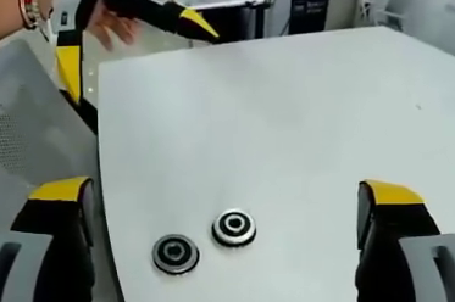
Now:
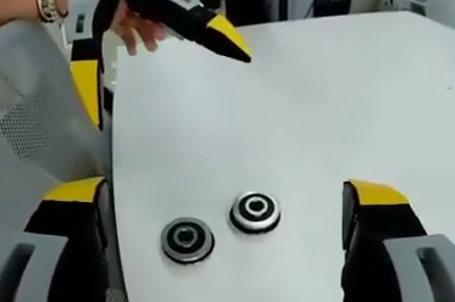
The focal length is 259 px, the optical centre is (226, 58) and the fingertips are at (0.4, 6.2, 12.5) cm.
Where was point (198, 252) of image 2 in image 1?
[185, 265]
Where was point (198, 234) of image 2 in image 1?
[185, 249]
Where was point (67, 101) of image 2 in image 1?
[50, 112]
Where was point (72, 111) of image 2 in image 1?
[54, 121]
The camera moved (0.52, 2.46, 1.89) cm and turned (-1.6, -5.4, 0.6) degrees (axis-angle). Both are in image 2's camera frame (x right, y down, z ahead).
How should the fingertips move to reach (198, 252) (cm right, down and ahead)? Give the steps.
Match in image 1: (185, 265)
Lens distortion: too large to triangulate
Depth ~ 15.5 cm
Right of the camera ~ -2.1 cm
Down from the camera ~ 14.8 cm
Offset = (right, down, depth) - fingertips = (-2.1, 14.8, 15.5) - (0.4, 6.2, 12.5) = (-2.5, 8.6, 3.0) cm
Would closing now pinch that exact spot? no
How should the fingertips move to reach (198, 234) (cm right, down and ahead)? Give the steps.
Match in image 1: (185, 249)
Lens distortion: too large to triangulate
Depth ~ 17.1 cm
Right of the camera ~ -2.2 cm
Down from the camera ~ 14.1 cm
Offset = (right, down, depth) - fingertips = (-2.2, 14.1, 17.1) - (0.4, 6.2, 12.5) = (-2.6, 7.9, 4.6) cm
Would closing now pinch that exact spot? no
